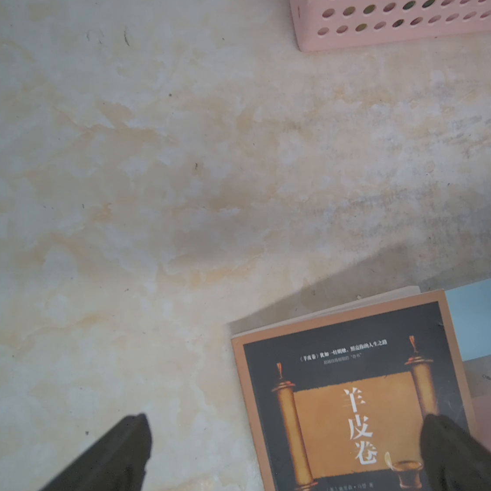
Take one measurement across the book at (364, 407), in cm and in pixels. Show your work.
Real span ≈ 13.8 cm
Endpoints: (252, 433), (466, 384)
Span in pixels = sqrt((466 - 252)^2 + (433 - 384)^2) = 220 px
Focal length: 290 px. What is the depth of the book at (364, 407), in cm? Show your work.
Depth = focal length * real span / span in pixels = 290 * 13.8 / 220 = 18.2 cm
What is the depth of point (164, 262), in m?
0.216
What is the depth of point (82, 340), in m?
0.208
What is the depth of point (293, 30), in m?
0.236
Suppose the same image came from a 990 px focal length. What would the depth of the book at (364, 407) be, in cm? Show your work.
Depth = focal length * real span / span in pixels = 990 * 13.8 / 220 = 62.1 cm
